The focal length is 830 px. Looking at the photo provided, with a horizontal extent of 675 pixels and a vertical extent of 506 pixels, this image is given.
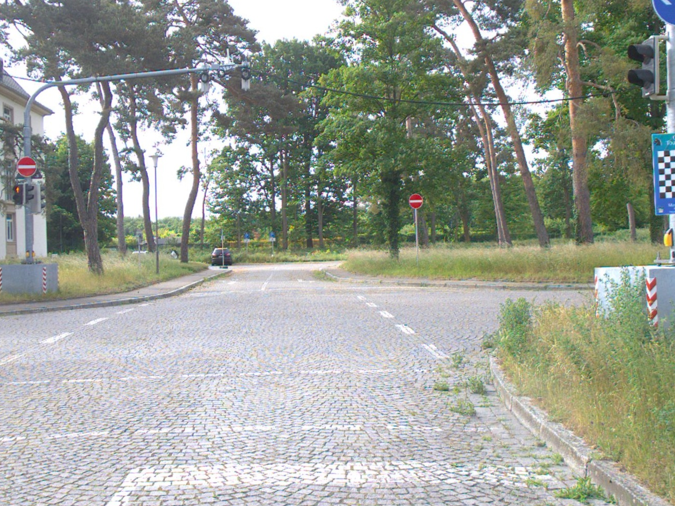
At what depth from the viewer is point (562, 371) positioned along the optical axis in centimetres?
784

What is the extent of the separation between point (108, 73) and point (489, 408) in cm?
2308

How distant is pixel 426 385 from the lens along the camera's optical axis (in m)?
9.00

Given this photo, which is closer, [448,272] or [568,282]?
[568,282]

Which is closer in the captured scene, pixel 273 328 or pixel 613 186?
pixel 273 328

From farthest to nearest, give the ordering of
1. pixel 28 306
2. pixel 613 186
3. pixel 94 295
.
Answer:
pixel 613 186, pixel 94 295, pixel 28 306

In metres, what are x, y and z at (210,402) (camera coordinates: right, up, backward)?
(-1.25, -1.41, -8.18)

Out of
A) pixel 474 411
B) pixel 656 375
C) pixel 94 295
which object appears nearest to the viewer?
pixel 656 375

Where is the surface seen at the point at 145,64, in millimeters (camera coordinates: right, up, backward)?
(-7146, 6724, -30622)

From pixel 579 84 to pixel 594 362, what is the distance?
2748cm

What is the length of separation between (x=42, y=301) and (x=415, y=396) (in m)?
18.8

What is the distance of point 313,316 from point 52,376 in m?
7.90

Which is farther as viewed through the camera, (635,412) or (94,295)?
(94,295)

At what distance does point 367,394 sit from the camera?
845 cm

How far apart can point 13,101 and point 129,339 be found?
48.2 m

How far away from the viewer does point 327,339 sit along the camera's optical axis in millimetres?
13303

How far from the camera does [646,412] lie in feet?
19.6

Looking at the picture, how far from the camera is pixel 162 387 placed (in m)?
9.04

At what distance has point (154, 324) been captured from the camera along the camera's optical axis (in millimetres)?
16517

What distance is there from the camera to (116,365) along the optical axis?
10888 millimetres

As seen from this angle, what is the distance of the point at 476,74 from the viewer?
136ft

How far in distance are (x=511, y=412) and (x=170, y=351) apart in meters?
6.18

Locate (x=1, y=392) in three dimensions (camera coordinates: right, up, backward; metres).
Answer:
(-3.79, -1.50, -9.27)
